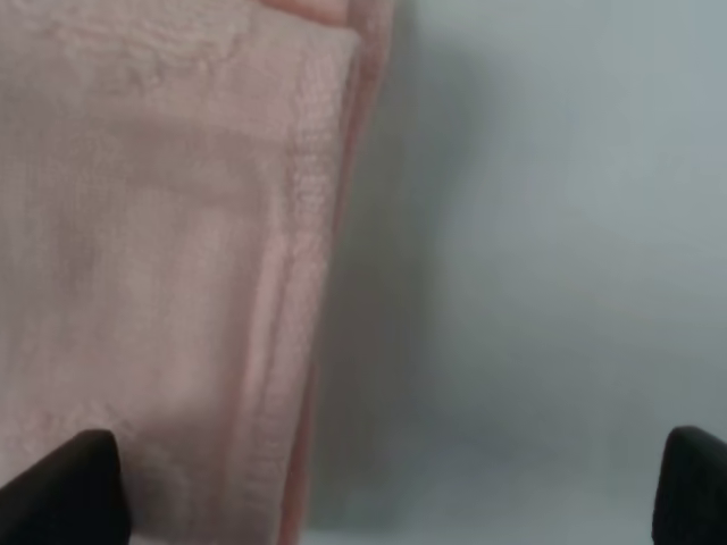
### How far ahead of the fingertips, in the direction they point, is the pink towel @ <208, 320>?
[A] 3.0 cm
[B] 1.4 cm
B

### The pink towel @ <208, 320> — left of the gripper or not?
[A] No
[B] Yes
B

